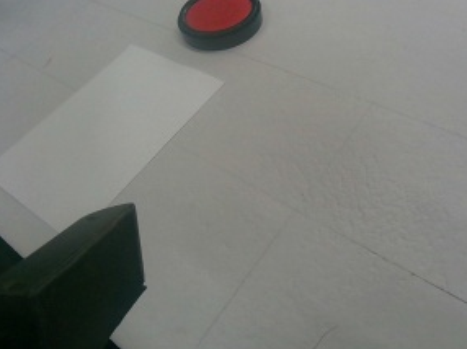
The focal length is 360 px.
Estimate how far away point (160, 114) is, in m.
0.25
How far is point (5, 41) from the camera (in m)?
0.33
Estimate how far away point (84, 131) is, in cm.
25.3
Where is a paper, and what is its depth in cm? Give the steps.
Position in the image: (105, 134)
Endpoints: (24, 205), (187, 67)
Apparent span = sqrt((187 - 24)^2 + (205 - 67)^2) = 214 px
True span ≈ 14.8 cm
Depth = focal length * true span / apparent span = 360 * 14.8 / 214 = 24.9 cm
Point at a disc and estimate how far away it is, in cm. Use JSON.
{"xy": [219, 18], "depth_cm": 28.2}
